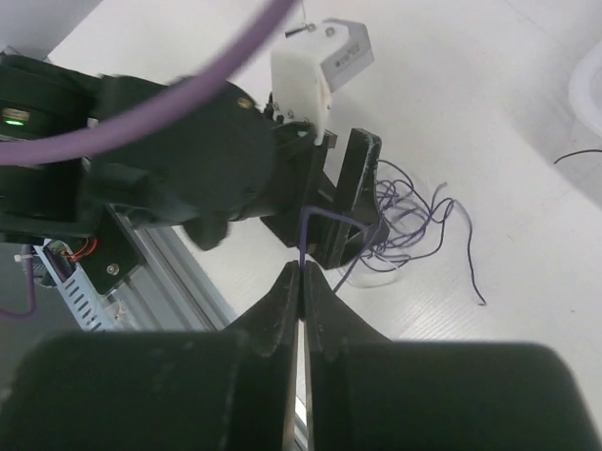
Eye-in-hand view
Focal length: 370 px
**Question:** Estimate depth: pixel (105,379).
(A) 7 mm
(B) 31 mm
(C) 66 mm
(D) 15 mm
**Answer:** (B)

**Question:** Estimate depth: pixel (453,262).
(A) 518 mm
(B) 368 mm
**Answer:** (B)

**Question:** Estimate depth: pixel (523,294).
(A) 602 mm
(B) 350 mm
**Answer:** (B)

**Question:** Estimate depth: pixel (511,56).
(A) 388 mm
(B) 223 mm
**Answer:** (A)

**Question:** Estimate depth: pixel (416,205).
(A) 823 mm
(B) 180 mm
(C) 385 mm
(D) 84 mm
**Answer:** (C)

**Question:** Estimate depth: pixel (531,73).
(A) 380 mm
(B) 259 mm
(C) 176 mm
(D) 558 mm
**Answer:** (A)

